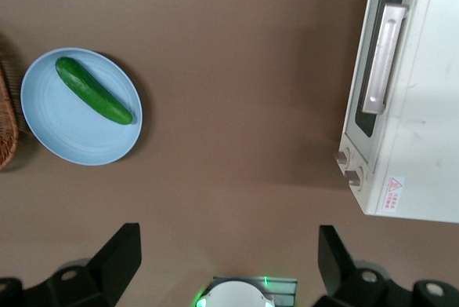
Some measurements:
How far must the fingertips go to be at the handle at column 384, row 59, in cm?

30.0

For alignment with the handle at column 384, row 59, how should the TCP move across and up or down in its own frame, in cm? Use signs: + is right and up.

(+16.8, +10.1)

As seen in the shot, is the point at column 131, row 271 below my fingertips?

yes

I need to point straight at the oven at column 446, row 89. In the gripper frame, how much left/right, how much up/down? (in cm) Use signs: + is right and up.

(+23.9, +6.5)

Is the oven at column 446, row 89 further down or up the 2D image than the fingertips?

up

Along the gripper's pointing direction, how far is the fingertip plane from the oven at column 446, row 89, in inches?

8.5

